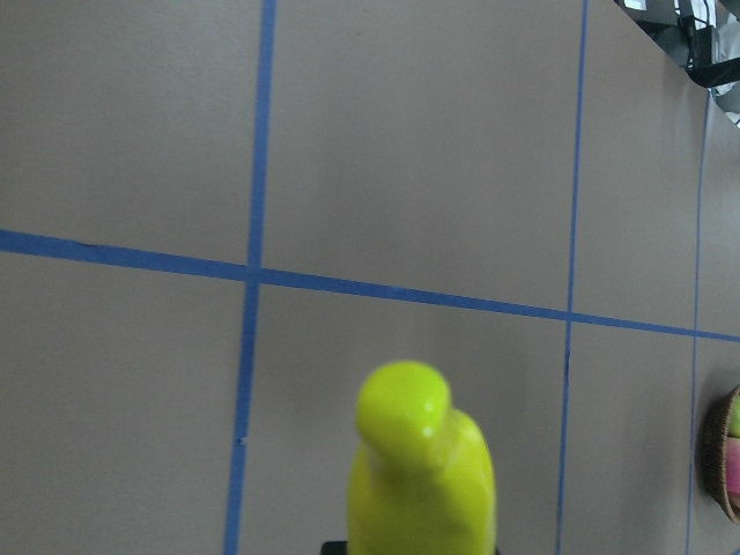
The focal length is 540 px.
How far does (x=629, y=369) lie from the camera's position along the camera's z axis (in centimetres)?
68.9

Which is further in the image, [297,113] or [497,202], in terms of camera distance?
[497,202]

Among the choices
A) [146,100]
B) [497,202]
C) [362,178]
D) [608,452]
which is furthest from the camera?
[608,452]

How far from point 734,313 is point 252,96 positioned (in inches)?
39.12

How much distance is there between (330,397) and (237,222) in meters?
0.137

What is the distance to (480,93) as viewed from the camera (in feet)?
1.591

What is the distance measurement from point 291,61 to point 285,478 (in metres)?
0.274

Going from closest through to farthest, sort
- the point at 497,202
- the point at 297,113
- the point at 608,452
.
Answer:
1. the point at 297,113
2. the point at 497,202
3. the point at 608,452

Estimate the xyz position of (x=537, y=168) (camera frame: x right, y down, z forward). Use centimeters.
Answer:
(17.0, -11.4, 54.6)

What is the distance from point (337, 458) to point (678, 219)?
0.668 meters

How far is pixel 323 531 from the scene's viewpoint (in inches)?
14.62

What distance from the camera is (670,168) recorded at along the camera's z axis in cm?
77.2

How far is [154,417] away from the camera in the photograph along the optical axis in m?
0.296

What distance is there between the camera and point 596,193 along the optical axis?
0.627 metres

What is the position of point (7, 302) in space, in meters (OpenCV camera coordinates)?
(-0.171, 0.011, 0.252)

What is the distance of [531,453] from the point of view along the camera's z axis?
54.0 centimetres

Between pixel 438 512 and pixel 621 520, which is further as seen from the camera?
pixel 621 520

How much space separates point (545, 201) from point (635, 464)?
38.9 centimetres

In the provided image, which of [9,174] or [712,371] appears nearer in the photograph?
[9,174]

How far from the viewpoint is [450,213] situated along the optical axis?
458 millimetres

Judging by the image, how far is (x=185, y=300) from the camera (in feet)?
1.009

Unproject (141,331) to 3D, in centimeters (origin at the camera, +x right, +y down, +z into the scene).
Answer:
(-12.4, 2.8, 29.2)

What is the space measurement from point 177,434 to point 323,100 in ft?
0.770
